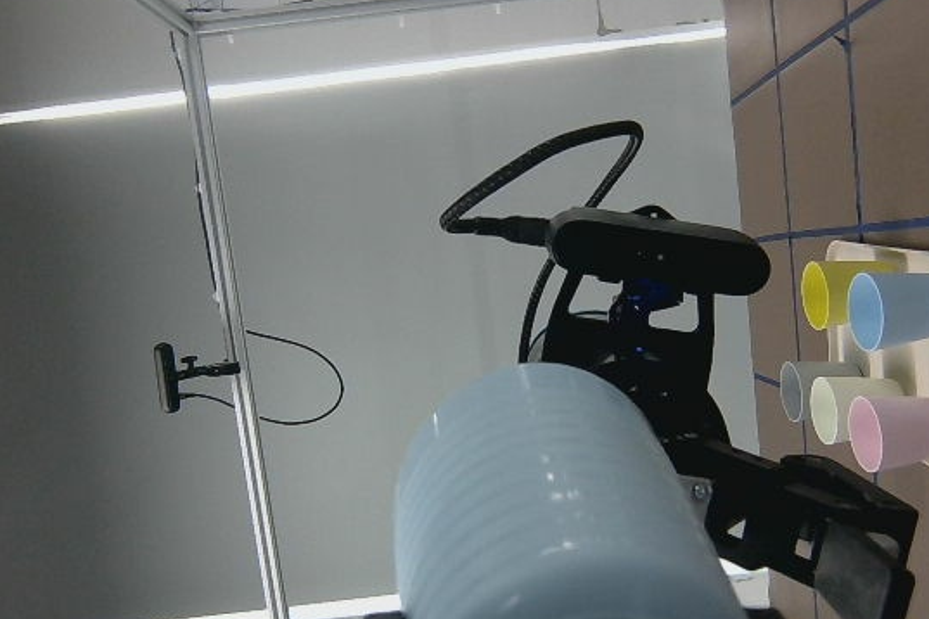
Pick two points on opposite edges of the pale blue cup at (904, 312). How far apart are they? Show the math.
True span ≈ 6.5 cm
Edges: (904, 274), (904, 343)
Span in pixels = 343 − 274 = 69 px
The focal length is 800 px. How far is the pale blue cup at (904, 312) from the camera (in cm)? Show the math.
Distance = focal length × true span ÷ span in pixels = 800 × 6.5 ÷ 69 = 75.4 cm
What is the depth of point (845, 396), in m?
0.89
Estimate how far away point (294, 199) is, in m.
1.96
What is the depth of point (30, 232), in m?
2.14
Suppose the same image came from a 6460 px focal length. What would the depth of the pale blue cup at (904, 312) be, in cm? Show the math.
Distance = focal length × true span ÷ span in pixels = 6460 × 6.5 ÷ 69 = 608.6 cm
